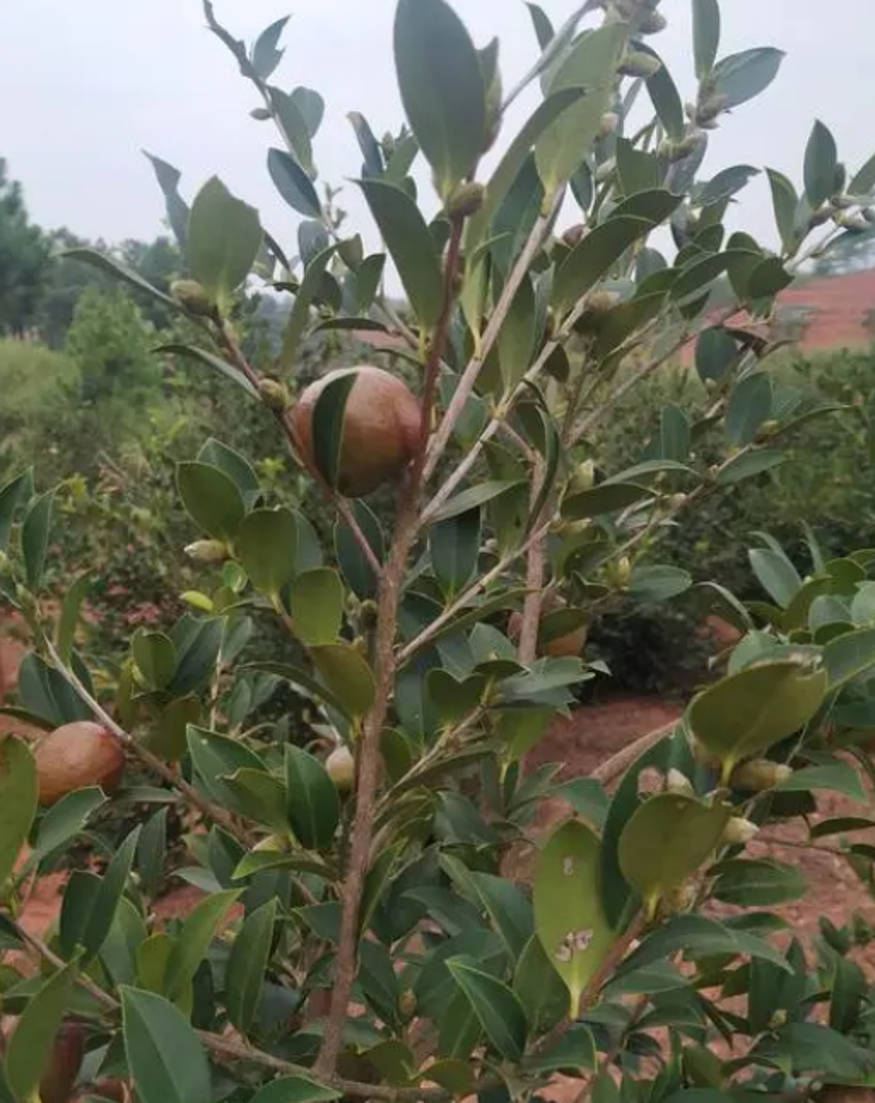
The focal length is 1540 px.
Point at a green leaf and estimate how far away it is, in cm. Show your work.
Location: (571, 907)
Edges: (566, 823), (576, 1011)
Span in pixels = sqrt((576 - 566)^2 + (1011 - 823)^2) = 188 px
True span: about 6.0 cm
Distance from the camera = focal length * true span / span in pixels = 1540 * 6.0 / 188 = 49.1 cm
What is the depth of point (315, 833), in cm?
56.5
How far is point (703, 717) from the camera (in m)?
0.468
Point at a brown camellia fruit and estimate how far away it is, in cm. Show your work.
Location: (366, 428)
Edges: (344, 368), (385, 483)
Span in pixels = sqrt((385 - 344)^2 + (483 - 368)^2) = 122 px
True span: about 4.2 cm
Distance from the camera = focal length * true span / span in pixels = 1540 * 4.2 / 122 = 53.0 cm
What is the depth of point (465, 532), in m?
0.598
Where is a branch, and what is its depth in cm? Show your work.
Location: (383, 693)
Edges: (328, 1076), (458, 221)
Span in pixels = sqrt((458 - 328)^2 + (1076 - 221)^2) = 865 px
True span: about 30.9 cm
Distance from the camera = focal length * true span / span in pixels = 1540 * 30.9 / 865 = 55.0 cm
